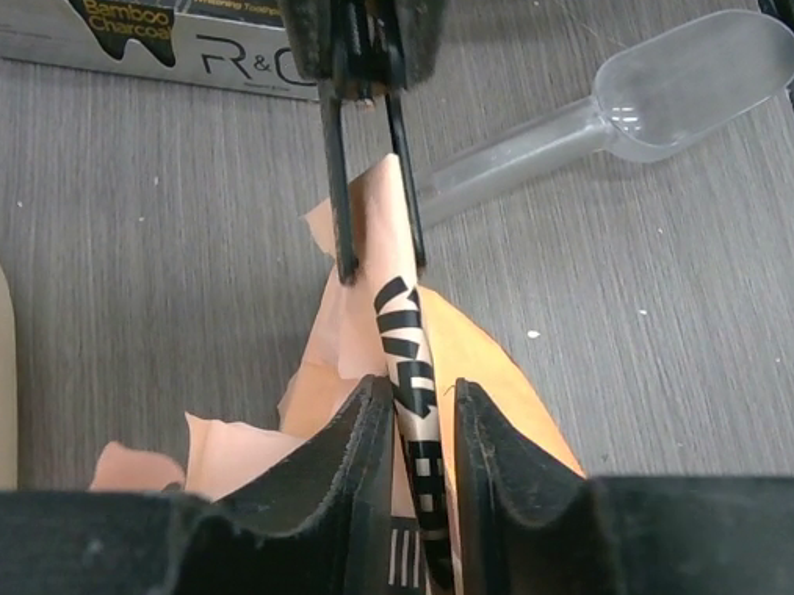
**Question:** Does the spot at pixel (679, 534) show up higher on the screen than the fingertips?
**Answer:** no

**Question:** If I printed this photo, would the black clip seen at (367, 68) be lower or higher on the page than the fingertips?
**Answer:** higher

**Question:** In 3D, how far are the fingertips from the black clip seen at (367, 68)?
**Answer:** 2.9in

